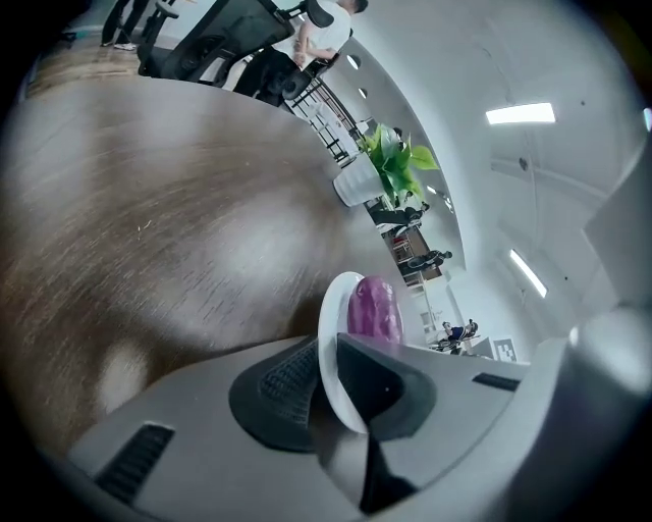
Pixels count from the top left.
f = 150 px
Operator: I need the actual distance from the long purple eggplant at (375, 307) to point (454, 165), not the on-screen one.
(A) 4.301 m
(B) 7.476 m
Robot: A
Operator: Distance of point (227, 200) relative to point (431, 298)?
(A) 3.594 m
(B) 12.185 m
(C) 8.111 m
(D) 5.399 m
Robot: D
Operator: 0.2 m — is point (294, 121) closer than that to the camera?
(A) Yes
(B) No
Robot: B
